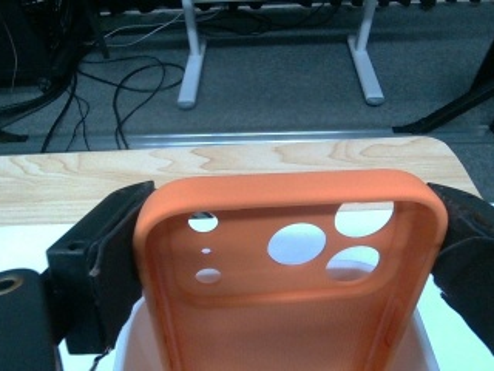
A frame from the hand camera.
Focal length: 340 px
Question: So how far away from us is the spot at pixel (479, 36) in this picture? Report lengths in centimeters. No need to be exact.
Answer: I'd estimate 163 centimeters.

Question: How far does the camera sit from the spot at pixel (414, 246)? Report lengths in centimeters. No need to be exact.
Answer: 9 centimeters.

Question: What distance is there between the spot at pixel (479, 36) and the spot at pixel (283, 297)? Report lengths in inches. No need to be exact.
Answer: Straight line: 81 inches.

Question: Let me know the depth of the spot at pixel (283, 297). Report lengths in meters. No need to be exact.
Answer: Somewhere near 0.10 meters.

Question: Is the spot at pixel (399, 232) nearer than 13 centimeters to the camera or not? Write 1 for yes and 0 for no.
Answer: 1

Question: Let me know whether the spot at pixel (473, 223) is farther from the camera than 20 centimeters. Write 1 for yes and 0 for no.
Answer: 0

